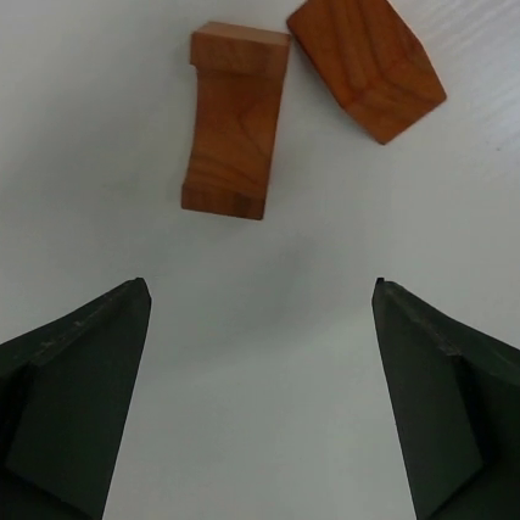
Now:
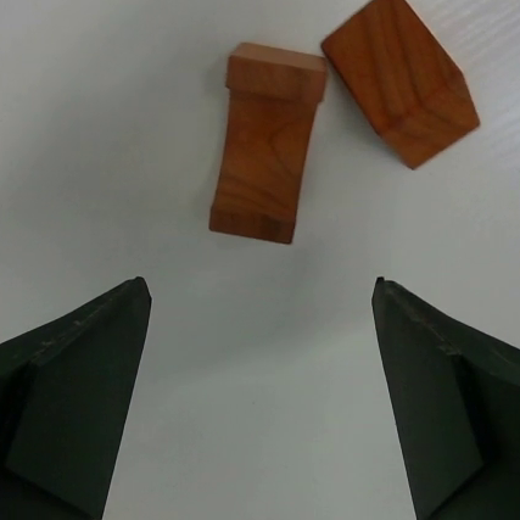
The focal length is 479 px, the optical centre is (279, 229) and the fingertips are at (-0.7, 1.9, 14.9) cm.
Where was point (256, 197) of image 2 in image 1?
[226, 175]
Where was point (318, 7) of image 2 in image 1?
out of view
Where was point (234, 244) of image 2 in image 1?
[209, 223]
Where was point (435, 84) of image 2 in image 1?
[395, 56]
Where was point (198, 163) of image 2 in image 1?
[171, 144]
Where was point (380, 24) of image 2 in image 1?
out of view
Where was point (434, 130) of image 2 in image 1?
[398, 103]
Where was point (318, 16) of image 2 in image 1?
out of view
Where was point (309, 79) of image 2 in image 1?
[272, 54]
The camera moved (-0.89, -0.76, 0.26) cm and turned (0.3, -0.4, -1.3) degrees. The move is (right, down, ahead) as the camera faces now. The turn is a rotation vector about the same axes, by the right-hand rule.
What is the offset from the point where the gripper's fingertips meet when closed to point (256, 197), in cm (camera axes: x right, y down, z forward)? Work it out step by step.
Match in image 1: (226, 175)
Lens distortion: small
Without the rotation = (226, 175) rotated by (-0.3, 0.4, 1.3) degrees = (231, 176)
Disparity in x = 231 - 256 = -25 px
Pixels from centre = 231 - 279 = -48 px
Depth = (focal length * move right - pixels from centre * move ahead) / disparity = (479 * (-0.89) - (-48) * 0.26) / (-25) = (-426.31 - (-12.48)) / (-25) = -413.83 / (-25) = 16.6 cm
Right of the camera = (x - centre x) * depth / focal length = (256 - 279) * 16.6 / 479 = -0.8 cm
Down from the camera = (y - centre y) * depth / focal length = (197 - 229) * 16.6 / 479 = -1.1 cm
Offset = (right, down, depth) - fingertips = (-0.8, -1.1, 16.6) - (-0.7, 1.9, 14.9) = (-0.1, -3.0, 1.7) cm
Would the fingertips close on that exact spot? no
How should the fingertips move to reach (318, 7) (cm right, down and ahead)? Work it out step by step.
Match in image 1: out of view, so can't triangulate
Depth: about 15.6 cm
Right of the camera = (x - centre x) * depth / focal length = (318 - 279) * 15.6 / 479 = 1.3 cm
Down from the camera = (y - centre y) * depth / focal length = (7 - 229) * 15.6 / 479 = -7.2 cm
Offset = (right, down, depth) - fingertips = (1.3, -7.2, 15.6) - (-0.7, 1.9, 14.9) = (2.0, -9.1, 0.7) cm
Would the fingertips close on that exact spot? no
